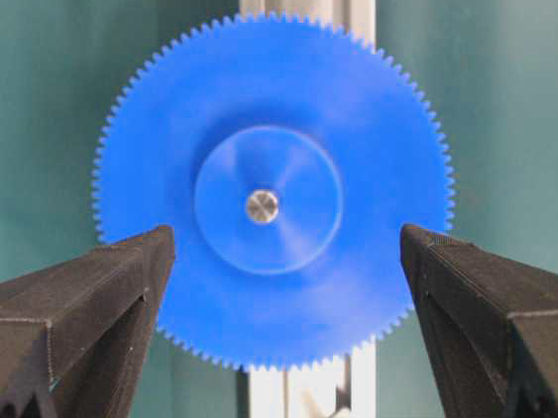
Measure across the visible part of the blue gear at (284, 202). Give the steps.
Actual size ≈ 14.4 cm
Edges: (180, 43), (371, 334)
Apparent size = sqrt((371 - 180)^2 + (334 - 43)^2) = 348 px
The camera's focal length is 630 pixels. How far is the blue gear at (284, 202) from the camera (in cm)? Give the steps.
Depth = focal length * actual size / apparent size = 630 * 14.4 / 348 = 26.1 cm
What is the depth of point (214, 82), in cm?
25.5
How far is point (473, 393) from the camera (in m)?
0.13
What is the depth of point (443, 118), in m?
0.31
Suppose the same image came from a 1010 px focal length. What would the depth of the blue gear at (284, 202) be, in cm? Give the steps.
Depth = focal length * actual size / apparent size = 1010 * 14.4 / 348 = 41.8 cm
